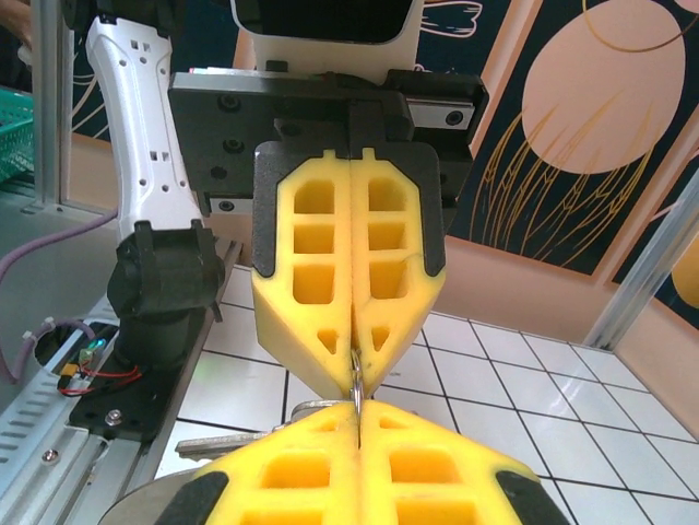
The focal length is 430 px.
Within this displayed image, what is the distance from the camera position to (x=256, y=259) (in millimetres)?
107

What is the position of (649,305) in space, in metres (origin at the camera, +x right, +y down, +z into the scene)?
(0.558, 0.072, 0.795)

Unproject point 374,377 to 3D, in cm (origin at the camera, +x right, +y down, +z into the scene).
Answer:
(0.6, 2.6, 10.3)

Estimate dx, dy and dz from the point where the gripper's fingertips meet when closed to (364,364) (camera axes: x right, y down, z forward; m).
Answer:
(0.002, -0.011, 0.010)

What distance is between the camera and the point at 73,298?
48.9cm

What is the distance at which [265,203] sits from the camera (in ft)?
0.367

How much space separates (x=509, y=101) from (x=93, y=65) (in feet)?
1.808

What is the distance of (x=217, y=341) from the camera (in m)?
0.497

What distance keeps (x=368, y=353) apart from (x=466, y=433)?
438mm

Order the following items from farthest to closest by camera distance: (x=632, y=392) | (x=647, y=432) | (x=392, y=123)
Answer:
(x=632, y=392) → (x=647, y=432) → (x=392, y=123)

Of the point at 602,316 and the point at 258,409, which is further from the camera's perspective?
the point at 602,316

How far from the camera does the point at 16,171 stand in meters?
0.685

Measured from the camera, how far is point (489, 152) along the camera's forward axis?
0.689 meters

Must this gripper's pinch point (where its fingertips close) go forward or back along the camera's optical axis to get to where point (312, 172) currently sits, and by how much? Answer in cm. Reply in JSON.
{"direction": "forward", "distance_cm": 2.3}

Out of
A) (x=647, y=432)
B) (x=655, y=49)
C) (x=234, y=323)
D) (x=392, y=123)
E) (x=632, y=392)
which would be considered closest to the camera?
(x=392, y=123)

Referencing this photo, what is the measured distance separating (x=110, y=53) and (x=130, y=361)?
0.277 metres

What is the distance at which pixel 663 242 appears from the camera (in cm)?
76.1

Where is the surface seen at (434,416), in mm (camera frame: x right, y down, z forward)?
(98, 172, 497)

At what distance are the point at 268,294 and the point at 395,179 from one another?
47mm

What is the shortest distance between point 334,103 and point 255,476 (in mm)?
103

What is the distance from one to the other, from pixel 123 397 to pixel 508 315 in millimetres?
669

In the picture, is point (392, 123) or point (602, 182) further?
point (602, 182)

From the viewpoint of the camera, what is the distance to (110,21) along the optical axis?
0.373 m

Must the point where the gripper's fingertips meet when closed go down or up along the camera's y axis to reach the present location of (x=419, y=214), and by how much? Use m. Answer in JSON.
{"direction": "up", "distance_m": 0.048}

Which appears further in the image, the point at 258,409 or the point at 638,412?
the point at 638,412

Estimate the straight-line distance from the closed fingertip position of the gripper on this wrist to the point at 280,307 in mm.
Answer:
33

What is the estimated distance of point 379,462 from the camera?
0.217 feet
